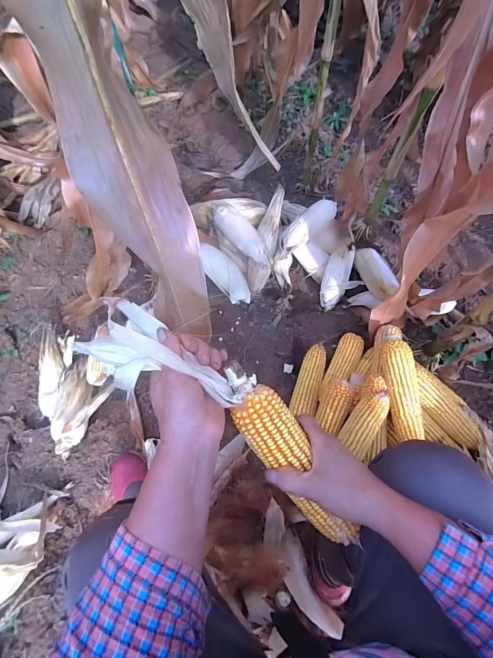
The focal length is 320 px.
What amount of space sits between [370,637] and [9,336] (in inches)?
47.06

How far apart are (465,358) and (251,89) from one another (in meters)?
1.400

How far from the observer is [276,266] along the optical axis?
96.7 centimetres

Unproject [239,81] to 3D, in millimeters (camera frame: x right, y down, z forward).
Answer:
(-26, -983, 1293)

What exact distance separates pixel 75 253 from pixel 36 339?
0.342m

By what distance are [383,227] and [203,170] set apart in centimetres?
69.2

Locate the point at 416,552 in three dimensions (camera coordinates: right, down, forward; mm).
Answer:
(147, 193, 280)

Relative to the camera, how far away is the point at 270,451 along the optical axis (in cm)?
35.0

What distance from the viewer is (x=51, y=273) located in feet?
3.717

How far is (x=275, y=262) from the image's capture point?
975 millimetres

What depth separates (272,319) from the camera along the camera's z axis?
0.916 meters

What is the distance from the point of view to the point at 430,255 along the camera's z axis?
57.9 cm

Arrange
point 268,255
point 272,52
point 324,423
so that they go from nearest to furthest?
point 324,423, point 268,255, point 272,52

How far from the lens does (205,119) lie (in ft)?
4.434

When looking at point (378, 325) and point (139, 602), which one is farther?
point (378, 325)

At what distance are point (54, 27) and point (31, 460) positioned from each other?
945 mm

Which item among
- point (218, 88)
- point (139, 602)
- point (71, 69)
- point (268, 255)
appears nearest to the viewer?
point (139, 602)

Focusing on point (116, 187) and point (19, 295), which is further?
point (19, 295)

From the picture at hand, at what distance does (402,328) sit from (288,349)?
11.47 inches

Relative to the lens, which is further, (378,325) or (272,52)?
(272,52)

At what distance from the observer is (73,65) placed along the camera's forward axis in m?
0.275

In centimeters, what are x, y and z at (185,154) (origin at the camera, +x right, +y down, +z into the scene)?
(-24.2, -68.9, 128.1)

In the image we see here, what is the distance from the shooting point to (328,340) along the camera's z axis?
88.4cm
